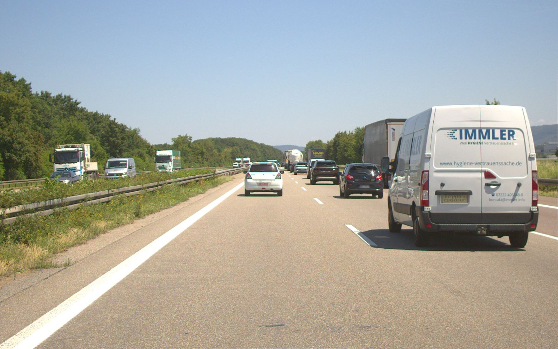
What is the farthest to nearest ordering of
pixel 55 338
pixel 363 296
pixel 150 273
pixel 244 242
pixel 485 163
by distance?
pixel 244 242 > pixel 485 163 > pixel 150 273 > pixel 363 296 > pixel 55 338

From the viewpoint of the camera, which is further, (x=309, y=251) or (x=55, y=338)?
(x=309, y=251)

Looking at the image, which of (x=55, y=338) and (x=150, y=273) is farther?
(x=150, y=273)

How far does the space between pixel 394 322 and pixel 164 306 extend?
245cm

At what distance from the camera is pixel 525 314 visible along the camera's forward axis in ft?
31.8

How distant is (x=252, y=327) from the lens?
889cm

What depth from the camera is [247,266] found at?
14.1m

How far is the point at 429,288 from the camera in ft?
38.2

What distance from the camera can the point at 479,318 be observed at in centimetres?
946

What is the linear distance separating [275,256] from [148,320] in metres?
6.14

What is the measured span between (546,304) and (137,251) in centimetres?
764

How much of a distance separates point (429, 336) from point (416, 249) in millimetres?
8134

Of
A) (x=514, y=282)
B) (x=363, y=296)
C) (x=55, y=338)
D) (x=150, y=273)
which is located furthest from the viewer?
(x=150, y=273)

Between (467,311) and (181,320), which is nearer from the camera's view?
(181,320)

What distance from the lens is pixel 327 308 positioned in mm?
10026

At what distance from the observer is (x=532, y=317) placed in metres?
9.54

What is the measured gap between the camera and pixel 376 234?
19633 millimetres

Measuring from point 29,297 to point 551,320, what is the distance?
543 cm

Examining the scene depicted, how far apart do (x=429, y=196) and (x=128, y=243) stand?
5.35 meters

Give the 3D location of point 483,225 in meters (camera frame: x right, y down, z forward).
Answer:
(3.23, 0.84, 15.60)

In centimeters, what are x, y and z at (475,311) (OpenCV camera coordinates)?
(196, 138, 984)

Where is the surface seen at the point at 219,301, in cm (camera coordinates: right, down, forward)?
(-61, 137, 1060)

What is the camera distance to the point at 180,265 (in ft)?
46.1
